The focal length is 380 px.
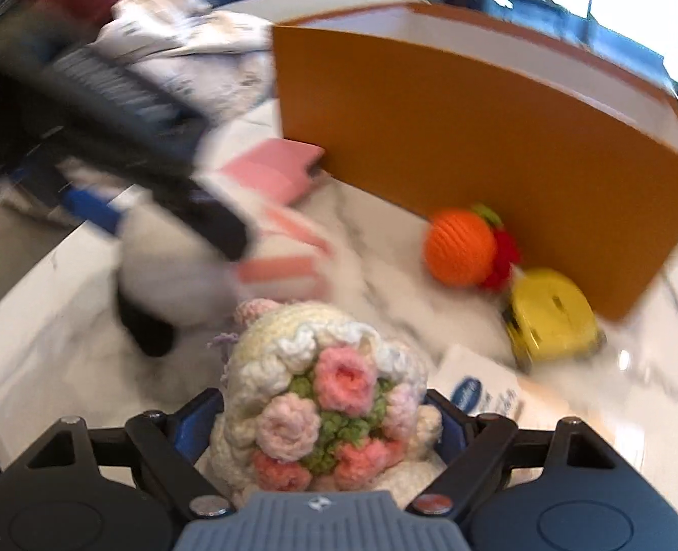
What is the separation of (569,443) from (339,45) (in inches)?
8.91

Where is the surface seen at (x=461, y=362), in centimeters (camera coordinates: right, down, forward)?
(6.4, 4.5, 18.8)

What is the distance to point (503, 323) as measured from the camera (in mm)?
206

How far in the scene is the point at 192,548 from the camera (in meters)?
0.04

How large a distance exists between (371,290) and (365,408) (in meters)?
0.14

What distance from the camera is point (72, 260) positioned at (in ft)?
0.85

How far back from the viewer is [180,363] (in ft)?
0.64

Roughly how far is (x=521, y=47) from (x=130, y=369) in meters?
0.43

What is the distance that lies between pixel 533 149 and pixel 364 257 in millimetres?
124

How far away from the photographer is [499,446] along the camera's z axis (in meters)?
0.07

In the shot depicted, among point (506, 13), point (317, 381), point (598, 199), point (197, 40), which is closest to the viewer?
point (317, 381)

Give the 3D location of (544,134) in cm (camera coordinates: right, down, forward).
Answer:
(10.2, -7.2, 16.0)

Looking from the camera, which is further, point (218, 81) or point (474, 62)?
point (218, 81)

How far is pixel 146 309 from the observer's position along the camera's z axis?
0.16m

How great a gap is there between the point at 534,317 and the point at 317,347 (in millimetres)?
146

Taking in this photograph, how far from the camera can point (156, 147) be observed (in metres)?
0.10

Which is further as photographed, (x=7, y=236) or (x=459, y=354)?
(x=7, y=236)

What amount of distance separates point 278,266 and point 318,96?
0.461ft

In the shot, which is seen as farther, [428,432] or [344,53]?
[344,53]

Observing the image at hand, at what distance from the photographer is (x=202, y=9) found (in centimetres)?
73.2

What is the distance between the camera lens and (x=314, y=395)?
0.289 feet

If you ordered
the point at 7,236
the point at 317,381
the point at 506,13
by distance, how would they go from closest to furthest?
the point at 317,381
the point at 7,236
the point at 506,13

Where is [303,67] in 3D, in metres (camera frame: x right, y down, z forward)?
(-0.023, -0.141, 0.227)
